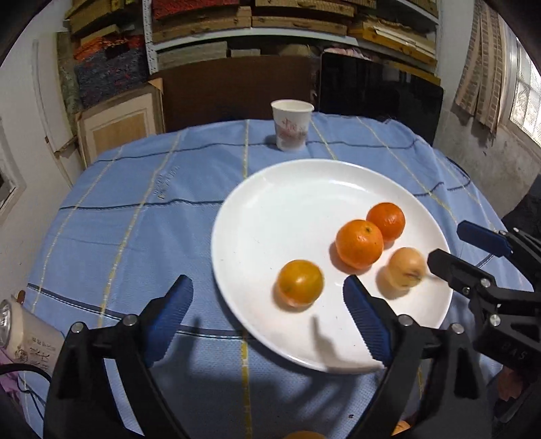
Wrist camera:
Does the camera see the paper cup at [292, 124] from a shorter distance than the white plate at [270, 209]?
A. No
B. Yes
A
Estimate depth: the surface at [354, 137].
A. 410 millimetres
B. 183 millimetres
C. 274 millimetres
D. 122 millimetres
A
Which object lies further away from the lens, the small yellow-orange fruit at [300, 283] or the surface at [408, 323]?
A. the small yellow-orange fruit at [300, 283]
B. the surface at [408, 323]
A
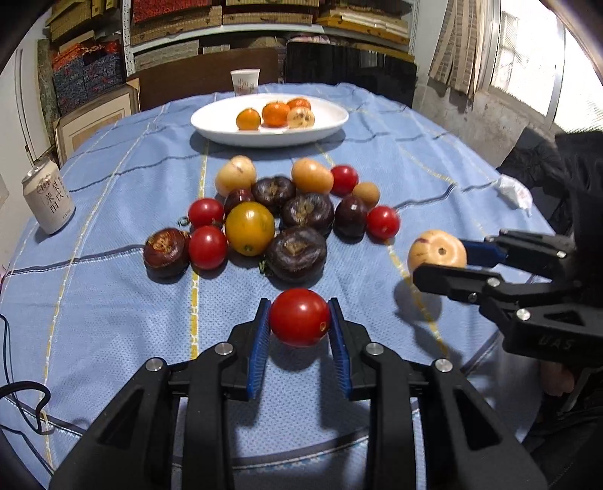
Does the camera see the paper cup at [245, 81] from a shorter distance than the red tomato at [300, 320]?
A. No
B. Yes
A
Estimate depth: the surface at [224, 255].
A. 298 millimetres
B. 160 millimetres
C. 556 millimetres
B
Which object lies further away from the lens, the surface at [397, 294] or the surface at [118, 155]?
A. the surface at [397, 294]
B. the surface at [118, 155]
B
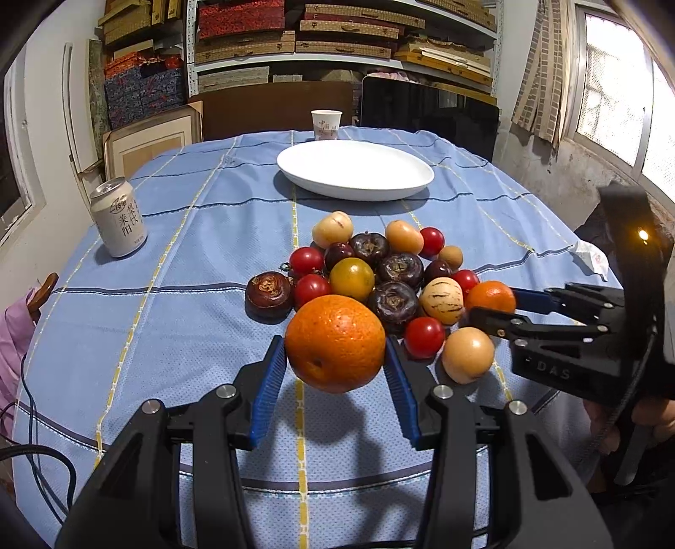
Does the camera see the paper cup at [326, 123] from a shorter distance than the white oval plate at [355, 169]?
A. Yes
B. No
B
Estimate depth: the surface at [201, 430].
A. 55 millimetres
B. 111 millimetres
A
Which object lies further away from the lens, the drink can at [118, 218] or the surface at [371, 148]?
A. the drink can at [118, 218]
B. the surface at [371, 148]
B
